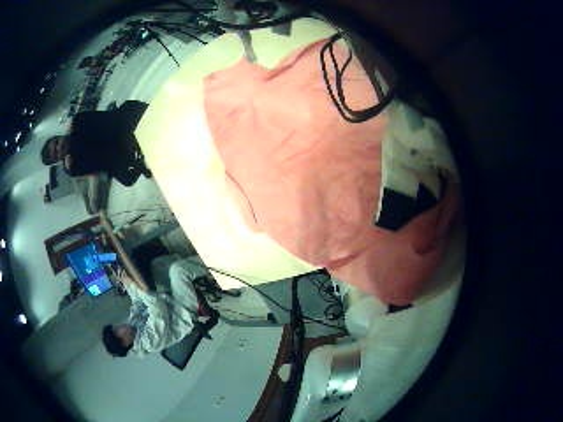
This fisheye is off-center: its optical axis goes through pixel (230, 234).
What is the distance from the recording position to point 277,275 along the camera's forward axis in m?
0.357

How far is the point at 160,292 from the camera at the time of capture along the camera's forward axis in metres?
1.078

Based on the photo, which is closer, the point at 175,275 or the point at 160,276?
the point at 175,275

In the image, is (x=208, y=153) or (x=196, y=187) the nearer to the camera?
(x=208, y=153)

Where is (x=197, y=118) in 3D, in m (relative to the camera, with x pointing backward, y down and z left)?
(-0.278, -0.315, 0.087)

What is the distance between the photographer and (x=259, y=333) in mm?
1446

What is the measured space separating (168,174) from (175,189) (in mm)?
58

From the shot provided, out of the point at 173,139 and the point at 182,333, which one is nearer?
the point at 173,139

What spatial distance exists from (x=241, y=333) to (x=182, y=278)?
129.7 centimetres

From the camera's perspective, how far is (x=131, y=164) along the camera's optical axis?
970 mm

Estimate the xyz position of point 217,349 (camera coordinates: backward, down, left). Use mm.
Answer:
(-1443, 1591, 174)

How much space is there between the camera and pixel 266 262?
358 mm

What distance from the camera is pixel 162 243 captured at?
1960mm

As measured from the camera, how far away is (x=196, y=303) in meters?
1.065

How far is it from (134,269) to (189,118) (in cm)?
99.6

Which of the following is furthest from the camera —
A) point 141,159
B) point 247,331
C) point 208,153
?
point 247,331

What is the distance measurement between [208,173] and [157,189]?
1551 millimetres

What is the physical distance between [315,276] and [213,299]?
129.4 centimetres

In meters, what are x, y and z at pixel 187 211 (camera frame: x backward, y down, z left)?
(-0.418, -0.074, 0.140)

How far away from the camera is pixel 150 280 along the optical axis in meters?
1.361

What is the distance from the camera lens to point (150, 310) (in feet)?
2.533

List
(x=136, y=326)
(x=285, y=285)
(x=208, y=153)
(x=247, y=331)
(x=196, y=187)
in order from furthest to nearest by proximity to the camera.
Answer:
1. (x=247, y=331)
2. (x=136, y=326)
3. (x=285, y=285)
4. (x=196, y=187)
5. (x=208, y=153)

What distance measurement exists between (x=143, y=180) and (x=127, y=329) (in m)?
1.836
